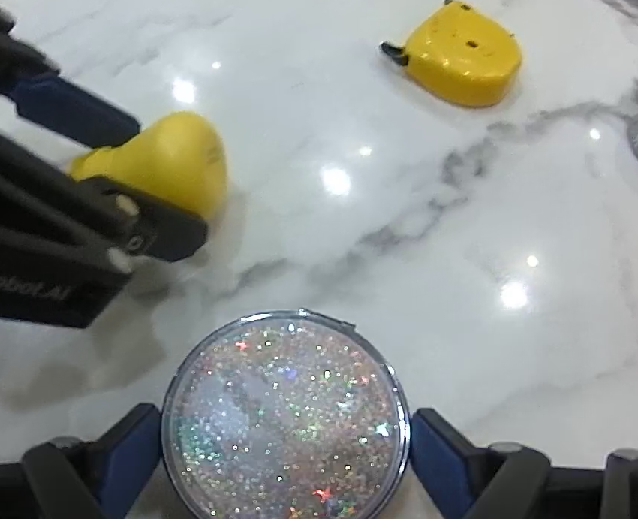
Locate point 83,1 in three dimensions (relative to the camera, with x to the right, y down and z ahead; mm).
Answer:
(-133, -150, 279)

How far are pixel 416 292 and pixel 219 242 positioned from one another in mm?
76

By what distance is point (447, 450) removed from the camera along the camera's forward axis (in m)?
0.110

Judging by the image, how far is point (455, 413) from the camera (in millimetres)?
185

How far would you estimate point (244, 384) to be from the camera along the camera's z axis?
0.136 m

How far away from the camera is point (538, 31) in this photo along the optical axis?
28.4 cm

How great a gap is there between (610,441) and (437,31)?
0.191m

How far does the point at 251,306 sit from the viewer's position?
19.9 cm

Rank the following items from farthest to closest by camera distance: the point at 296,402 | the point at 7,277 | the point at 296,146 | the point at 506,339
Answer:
1. the point at 296,146
2. the point at 506,339
3. the point at 296,402
4. the point at 7,277

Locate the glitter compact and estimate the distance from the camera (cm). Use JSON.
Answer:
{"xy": [282, 432], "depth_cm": 13.1}

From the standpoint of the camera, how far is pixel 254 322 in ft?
0.474

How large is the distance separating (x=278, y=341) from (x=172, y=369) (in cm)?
6.1

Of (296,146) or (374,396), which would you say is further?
(296,146)

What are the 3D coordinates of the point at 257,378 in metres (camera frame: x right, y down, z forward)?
(-0.015, 0.029, 0.137)

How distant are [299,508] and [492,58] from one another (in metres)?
0.208

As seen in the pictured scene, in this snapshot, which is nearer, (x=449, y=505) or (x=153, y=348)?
(x=449, y=505)

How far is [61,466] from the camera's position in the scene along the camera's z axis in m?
0.080

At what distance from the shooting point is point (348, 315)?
19.9cm
